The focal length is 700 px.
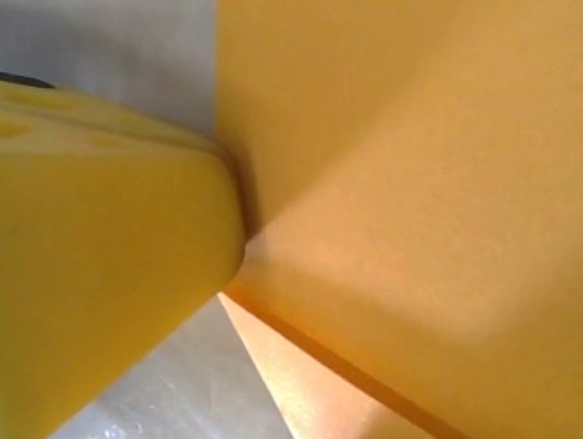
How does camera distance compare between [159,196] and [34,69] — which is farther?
[34,69]

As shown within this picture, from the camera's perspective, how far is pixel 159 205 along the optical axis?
0.247 feet

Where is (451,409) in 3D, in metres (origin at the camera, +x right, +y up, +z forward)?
(0.017, -0.021, 0.074)

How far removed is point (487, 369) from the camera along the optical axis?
0.070m

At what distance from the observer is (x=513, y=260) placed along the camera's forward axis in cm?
6.6

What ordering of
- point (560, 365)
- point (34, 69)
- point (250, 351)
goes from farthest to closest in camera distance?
point (34, 69)
point (250, 351)
point (560, 365)

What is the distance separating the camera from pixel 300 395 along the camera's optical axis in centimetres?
9.1

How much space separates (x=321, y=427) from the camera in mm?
89

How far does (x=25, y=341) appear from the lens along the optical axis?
2.60 inches

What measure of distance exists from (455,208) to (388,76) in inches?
0.58

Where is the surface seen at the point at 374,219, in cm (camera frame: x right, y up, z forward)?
(0.9, 0.0, 7.6)

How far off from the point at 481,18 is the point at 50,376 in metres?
0.053

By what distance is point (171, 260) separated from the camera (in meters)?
0.077

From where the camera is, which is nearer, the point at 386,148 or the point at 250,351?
the point at 386,148

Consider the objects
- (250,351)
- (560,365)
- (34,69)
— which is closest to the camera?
(560,365)

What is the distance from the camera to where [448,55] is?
65 mm

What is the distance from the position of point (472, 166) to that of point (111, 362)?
0.138 feet

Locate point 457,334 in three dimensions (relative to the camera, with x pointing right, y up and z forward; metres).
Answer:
(0.017, -0.012, 0.072)

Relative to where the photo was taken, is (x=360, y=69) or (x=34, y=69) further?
(x=34, y=69)

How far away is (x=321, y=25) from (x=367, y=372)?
0.040 m

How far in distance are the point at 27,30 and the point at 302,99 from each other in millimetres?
61

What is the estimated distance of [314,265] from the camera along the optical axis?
8.3cm

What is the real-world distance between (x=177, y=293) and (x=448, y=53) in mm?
38
